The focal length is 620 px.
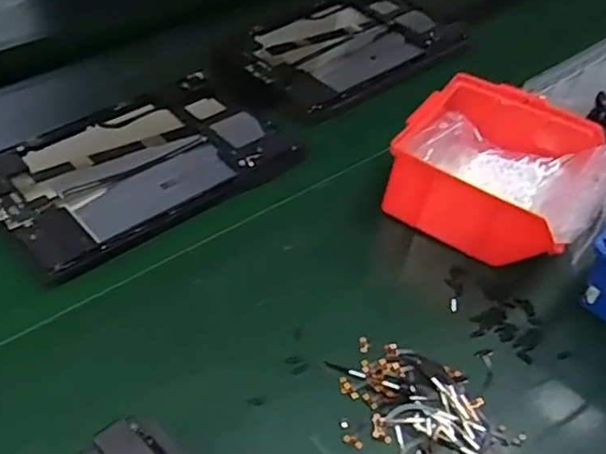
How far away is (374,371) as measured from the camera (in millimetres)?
395

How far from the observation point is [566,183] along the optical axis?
1.561 ft

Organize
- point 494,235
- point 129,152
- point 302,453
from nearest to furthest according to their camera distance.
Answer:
point 302,453, point 494,235, point 129,152

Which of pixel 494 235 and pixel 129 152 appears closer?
pixel 494 235

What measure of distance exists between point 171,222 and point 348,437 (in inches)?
8.10

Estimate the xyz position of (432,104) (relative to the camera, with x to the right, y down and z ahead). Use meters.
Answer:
(0.098, -0.093, 0.495)

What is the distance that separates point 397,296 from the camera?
445 mm

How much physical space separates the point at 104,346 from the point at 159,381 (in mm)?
45

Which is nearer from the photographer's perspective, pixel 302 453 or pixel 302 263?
pixel 302 453

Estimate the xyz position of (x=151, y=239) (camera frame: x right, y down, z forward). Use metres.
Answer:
(-0.112, 0.009, 0.446)

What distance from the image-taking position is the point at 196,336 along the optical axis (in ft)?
1.376

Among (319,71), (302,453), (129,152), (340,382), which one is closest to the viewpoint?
(302,453)

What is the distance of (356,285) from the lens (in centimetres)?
44.2

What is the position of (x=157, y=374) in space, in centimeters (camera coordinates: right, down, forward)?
(-9.9, 10.1, 40.7)

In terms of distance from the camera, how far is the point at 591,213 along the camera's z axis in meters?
0.442

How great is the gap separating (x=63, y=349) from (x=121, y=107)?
254mm

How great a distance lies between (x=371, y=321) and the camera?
424mm

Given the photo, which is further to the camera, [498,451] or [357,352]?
[357,352]

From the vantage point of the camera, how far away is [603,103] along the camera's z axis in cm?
55.2

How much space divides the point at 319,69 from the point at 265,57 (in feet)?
0.186

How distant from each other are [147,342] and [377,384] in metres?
0.156

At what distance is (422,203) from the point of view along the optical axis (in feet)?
1.529

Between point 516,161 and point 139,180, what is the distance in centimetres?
30.0
